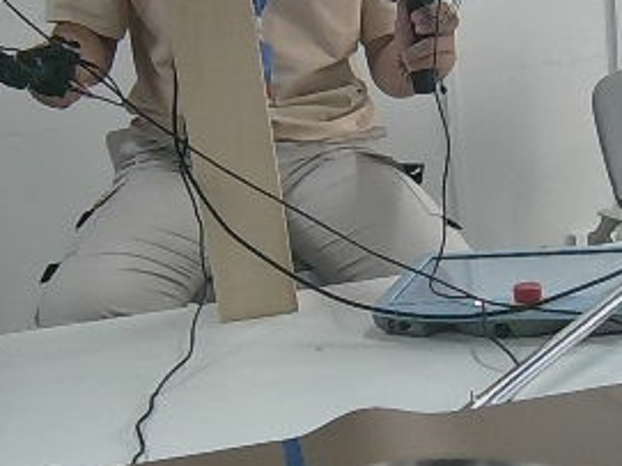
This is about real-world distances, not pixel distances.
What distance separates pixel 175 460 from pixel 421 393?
0.377 m

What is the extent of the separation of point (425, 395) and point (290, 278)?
1.078 ft

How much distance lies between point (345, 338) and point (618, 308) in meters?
0.298

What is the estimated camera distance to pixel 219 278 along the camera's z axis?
124.4 centimetres

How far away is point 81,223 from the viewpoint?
156.1 cm

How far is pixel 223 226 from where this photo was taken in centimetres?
122.0

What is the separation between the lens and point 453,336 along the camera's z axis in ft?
3.633

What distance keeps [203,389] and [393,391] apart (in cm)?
19.6

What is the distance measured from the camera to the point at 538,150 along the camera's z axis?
8.619 feet

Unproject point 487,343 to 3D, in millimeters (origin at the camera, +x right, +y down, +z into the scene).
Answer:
(180, 112, 1072)

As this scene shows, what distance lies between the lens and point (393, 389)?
98.3 cm

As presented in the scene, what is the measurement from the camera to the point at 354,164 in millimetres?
1611

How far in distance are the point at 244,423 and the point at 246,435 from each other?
0.081ft

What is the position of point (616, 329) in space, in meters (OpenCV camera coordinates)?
(0.306, 0.096, 1.051)

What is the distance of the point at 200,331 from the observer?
123.3 centimetres

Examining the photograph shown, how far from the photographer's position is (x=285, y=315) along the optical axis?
4.098 ft

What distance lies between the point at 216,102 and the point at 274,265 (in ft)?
0.642

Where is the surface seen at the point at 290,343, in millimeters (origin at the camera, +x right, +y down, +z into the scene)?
(-22, 120, 1155)
